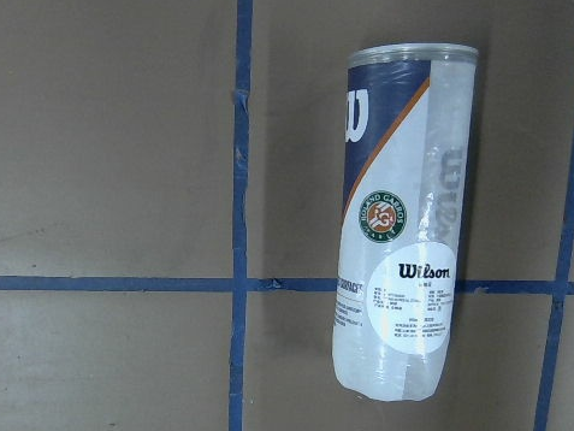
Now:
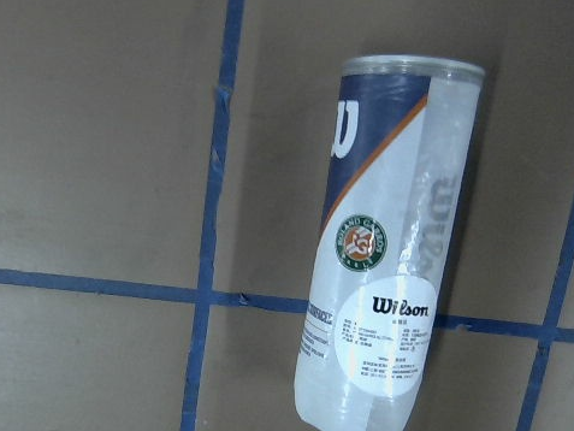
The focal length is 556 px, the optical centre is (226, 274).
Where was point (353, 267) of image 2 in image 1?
[377, 239]
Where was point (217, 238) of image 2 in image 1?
[247, 229]
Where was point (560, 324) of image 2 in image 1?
[570, 278]
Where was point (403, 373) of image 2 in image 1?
[433, 332]
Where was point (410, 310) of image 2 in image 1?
[433, 272]
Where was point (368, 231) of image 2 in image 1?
[389, 205]
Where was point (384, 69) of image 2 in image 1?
[387, 57]
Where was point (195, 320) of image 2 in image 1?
[234, 307]
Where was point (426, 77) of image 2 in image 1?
[426, 61]
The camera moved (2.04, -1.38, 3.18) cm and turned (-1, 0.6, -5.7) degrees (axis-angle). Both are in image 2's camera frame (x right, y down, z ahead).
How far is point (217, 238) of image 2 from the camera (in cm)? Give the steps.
In image 1: (247, 229)
Lens distortion: small
With the camera's turn undone = (247, 229) rotated by (1, -0.6, 5.7) degrees = (246, 221)
Shift in x = 246 - 217 = 29 px
Pixels from centre = 246 - 226 = 20 px
Depth = (focal length · move right - pixels from centre · move ahead) / shift = (556 · 2.04 - 20 · 3.18) / 29 = (1134.24 - 63.6) / 29 = 1070.64 / 29 = 36.9 cm
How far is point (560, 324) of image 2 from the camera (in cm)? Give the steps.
In image 1: (570, 278)
Lens distortion: small
With the camera's turn undone = (570, 278) rotated by (1, -0.6, 5.7) degrees = (560, 302)
Shift in y = 302 - 324 = -22 px
Pixels from centre = 302 - 274 = 28 px
Depth = (focal length · move down - pixels from centre · move ahead) / shift = (556 · (-1.38) - 28 · 3.18) / (-22) = (-767.28 - 89.04) / (-22) = -856.32 / (-22) = 38.9 cm
